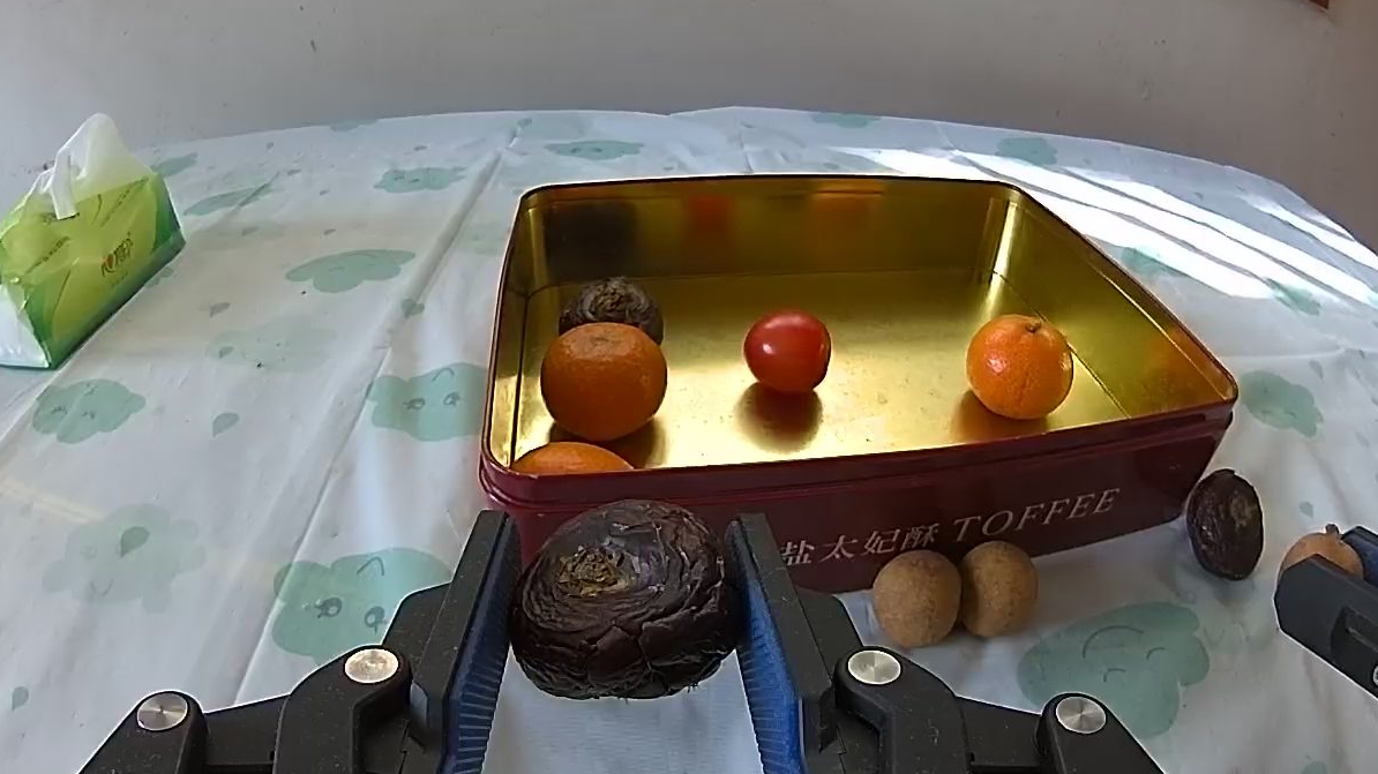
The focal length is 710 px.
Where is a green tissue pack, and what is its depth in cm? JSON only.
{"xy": [92, 228], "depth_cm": 30.1}
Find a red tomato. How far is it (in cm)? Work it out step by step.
Position in the image: (785, 348)
Edges: (744, 351), (830, 351)
Apparent span = 830 - 744 = 86 px
Physical span: about 3.0 cm
Distance = focal length * physical span / apparent span = 710 * 3.0 / 86 = 24.8 cm
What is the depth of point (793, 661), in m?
0.079
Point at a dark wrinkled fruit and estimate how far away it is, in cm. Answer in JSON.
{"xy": [630, 603], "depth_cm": 9.9}
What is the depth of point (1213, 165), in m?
0.501
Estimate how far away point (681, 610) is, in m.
0.098
